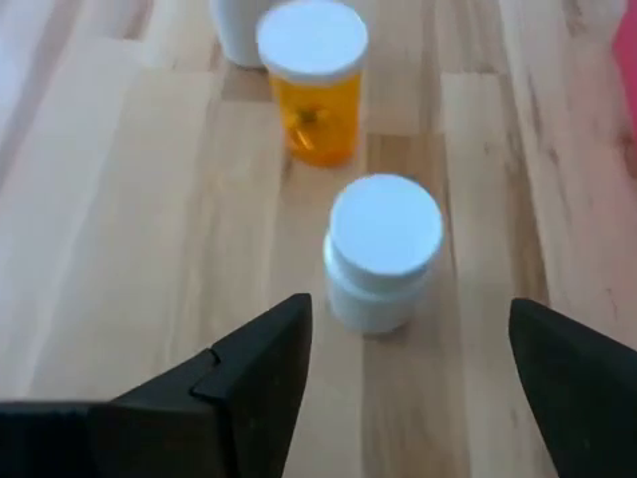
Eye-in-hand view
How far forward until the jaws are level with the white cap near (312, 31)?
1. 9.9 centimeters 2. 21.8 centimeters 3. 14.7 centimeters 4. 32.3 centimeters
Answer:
1.
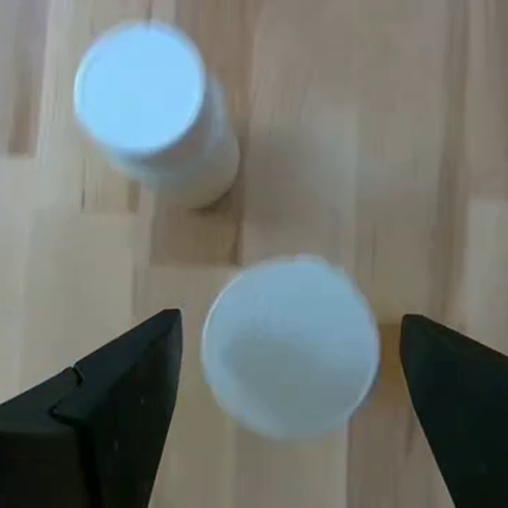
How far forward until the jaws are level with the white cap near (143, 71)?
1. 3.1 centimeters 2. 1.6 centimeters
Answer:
1.
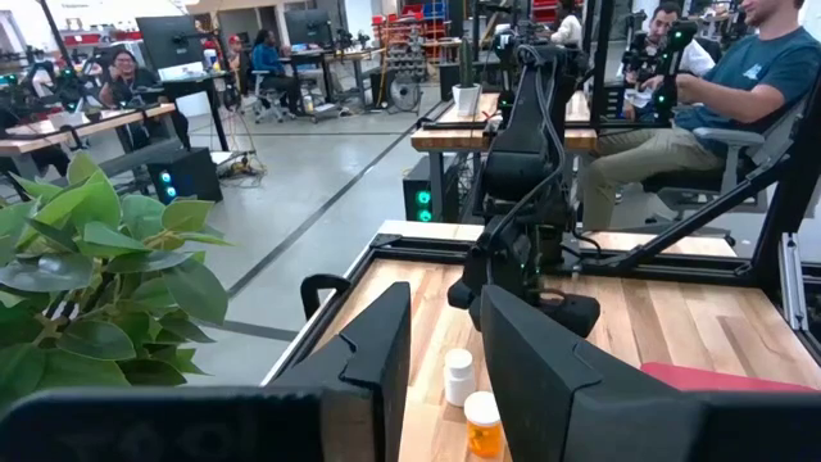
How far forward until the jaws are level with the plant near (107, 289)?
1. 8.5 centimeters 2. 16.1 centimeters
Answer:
1.
